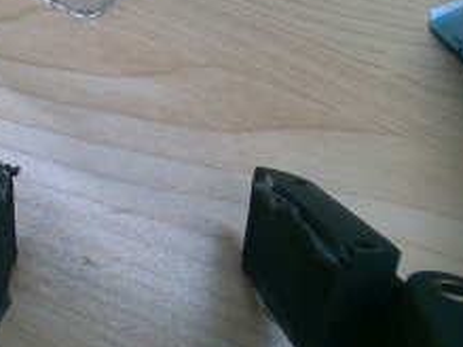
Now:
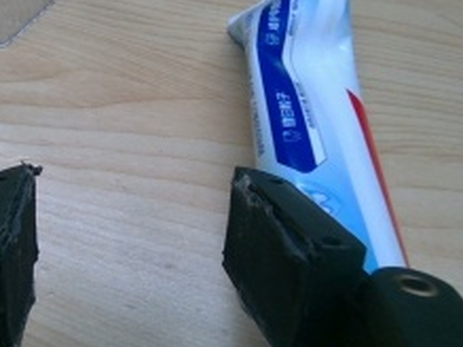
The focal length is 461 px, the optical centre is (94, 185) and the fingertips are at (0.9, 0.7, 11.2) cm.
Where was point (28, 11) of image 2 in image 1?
out of view
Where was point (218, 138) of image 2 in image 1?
[438, 209]
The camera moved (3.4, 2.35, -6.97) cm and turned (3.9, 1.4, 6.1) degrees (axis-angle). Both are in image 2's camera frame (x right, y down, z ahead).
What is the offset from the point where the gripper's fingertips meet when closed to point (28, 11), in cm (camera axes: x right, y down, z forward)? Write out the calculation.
Match in image 1: out of view, so can't triangulate
Depth by eye ≈ 22.2 cm
Right of the camera = (x - centre x) × depth / focal length = (28 - 94) × 22.2 / 461 = -3.2 cm
Down from the camera = (y - centre y) × depth / focal length = (11 - 185) × 22.2 / 461 = -8.4 cm
Offset = (right, down, depth) - fingertips = (-3.2, -8.4, 22.2) - (0.9, 0.7, 11.2) = (-4.1, -9.1, 11.0) cm
Between the fingers? no
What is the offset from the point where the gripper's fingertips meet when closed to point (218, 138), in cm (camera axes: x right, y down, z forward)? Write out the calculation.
Match in image 1: (438, 209)
Lens distortion: small
Corrected for the turn = (438, 209) rotated by (-3.9, -1.4, -6.1) degrees = (424, 204)
Disparity in x = 424 - 218 = 206 px
Pixels from centre = 424 - 94 = 330 px
Depth = (focal length × move right - pixels from centre × move ahead) / disparity = (461 × 3.4 - 330 × (-6.97)) / 206 = (1567.4 - (-2300.1)) / 206 = 3867.5 / 206 = 18.8 cm
Right of the camera = (x - centre x) × depth / focal length = (218 - 94) × 18.8 / 461 = 5.1 cm
Down from the camera = (y - centre y) × depth / focal length = (138 - 185) × 18.8 / 461 = -1.9 cm
Offset = (right, down, depth) - fingertips = (5.1, -1.9, 18.8) - (0.9, 0.7, 11.2) = (4.2, -2.6, 7.6) cm
Between the fingers? no
